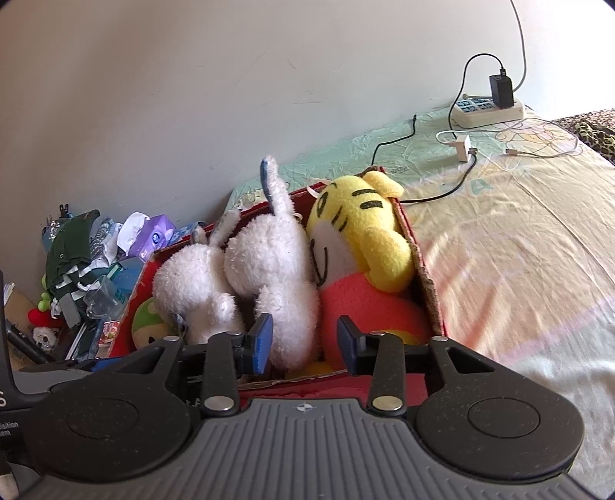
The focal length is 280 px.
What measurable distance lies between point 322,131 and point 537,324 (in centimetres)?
60.0

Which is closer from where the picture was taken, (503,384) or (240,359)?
(503,384)

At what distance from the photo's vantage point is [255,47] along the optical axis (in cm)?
50.5

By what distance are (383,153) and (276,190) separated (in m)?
0.40

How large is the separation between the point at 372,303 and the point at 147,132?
2.326 ft

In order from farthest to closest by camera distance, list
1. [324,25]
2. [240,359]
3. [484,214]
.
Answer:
1. [324,25]
2. [484,214]
3. [240,359]

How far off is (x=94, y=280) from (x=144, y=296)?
42.7 centimetres

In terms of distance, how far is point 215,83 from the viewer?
0.55 meters

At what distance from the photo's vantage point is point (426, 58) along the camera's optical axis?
519 millimetres

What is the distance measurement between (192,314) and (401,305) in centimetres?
14.8

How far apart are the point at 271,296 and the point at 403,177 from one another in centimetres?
36.3

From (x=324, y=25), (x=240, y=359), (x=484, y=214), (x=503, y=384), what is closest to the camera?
(x=503, y=384)

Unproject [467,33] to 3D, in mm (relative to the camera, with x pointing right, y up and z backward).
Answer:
(388, 523, -460)

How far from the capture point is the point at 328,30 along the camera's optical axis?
486mm

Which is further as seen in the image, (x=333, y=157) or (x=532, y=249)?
(x=333, y=157)

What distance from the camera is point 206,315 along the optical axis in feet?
0.62

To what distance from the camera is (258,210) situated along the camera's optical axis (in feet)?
0.95

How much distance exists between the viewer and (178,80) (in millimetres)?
536

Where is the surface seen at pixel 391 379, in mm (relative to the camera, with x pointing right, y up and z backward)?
(22, -33, -66)

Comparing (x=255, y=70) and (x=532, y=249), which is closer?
(x=532, y=249)

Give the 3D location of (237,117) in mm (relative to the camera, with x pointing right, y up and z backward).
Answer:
(-162, 313, -612)

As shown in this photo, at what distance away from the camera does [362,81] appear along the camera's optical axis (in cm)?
56.7

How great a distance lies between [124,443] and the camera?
0.04 m
